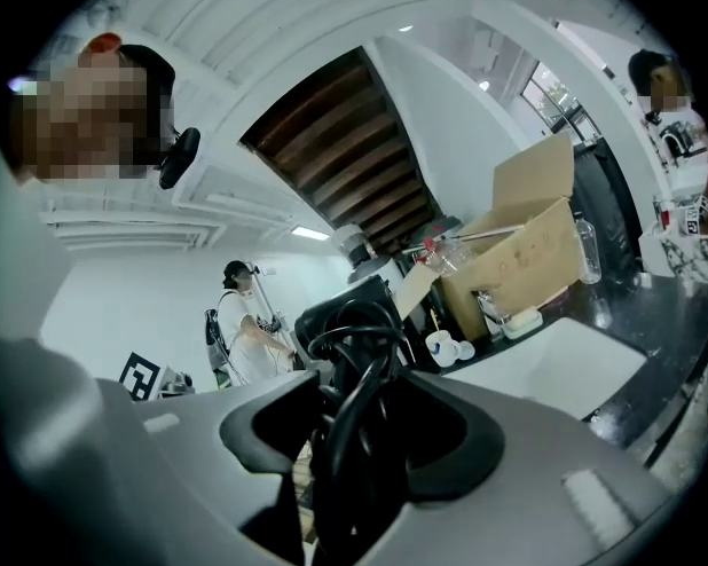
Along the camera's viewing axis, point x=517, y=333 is 377 mm out.
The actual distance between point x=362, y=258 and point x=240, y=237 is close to 2047 mm.
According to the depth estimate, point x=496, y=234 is 643 mm from the camera.
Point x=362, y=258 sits 1752 mm from the camera.
